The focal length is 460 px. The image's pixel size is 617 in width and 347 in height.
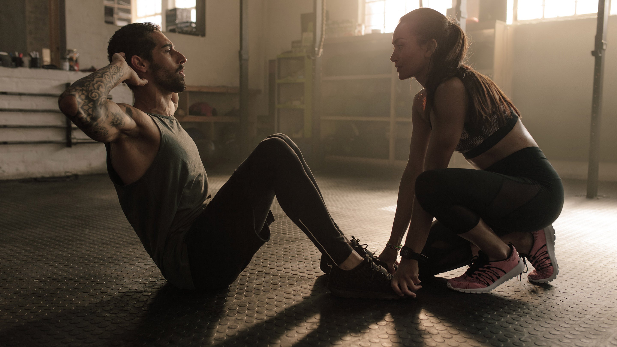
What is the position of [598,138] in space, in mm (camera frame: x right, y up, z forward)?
(2454, 296, 3885)

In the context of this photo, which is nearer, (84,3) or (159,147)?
(159,147)

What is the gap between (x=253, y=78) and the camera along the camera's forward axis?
26.7ft

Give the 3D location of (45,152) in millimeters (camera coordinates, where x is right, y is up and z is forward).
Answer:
(-2978, 241, 5207)

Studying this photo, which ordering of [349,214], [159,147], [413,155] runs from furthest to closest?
[349,214] > [413,155] > [159,147]

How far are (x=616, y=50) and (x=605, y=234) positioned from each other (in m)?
3.18

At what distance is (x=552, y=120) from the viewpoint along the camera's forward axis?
5.38 meters

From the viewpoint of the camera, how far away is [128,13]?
27.6 feet

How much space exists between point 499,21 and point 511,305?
4539 millimetres

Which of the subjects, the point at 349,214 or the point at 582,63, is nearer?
the point at 349,214

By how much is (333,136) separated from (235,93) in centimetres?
196

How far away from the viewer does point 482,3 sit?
548 cm

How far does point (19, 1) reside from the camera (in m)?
7.22

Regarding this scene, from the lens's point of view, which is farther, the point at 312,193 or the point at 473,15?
the point at 473,15

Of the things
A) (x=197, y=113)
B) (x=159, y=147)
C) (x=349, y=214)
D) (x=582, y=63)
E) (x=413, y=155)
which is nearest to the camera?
(x=159, y=147)

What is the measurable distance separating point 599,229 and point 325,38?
4781 mm

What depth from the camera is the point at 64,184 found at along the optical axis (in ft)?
15.2

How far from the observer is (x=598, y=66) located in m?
3.83

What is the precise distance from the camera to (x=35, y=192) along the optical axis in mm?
4141

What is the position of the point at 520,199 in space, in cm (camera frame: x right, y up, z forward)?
(70, -9, 153)

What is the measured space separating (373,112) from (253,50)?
9.38 feet

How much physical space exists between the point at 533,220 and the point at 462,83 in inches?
20.7

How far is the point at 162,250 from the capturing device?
58.2 inches
